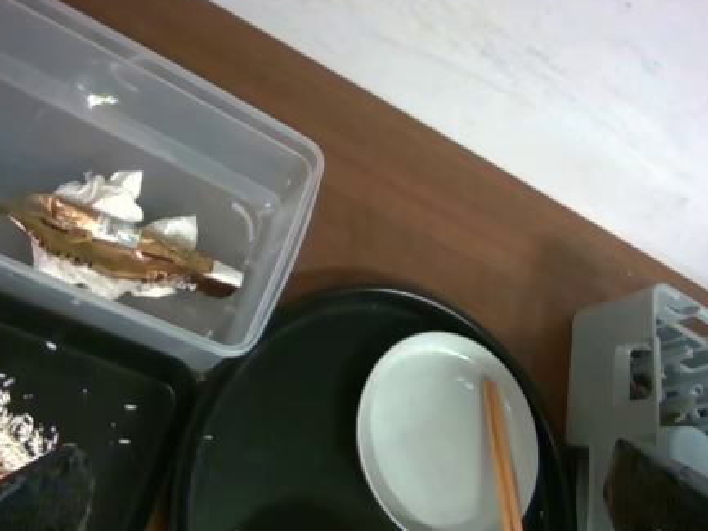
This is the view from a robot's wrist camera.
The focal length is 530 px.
[INFO] the gold-brown wrapper at (79, 234) measured width: 4.0 cm
[INFO] the shallow black tray at (278, 513) depth from viewpoint: 40.6 cm
[INFO] the shallow black tray at (278, 513) ↔ the gold-brown wrapper at (79, 234) distance: 25.2 cm
[INFO] the white tissue at (108, 195) camera range: 38.2 cm
[INFO] range to the gold-brown wrapper at (79, 234): 36.4 cm
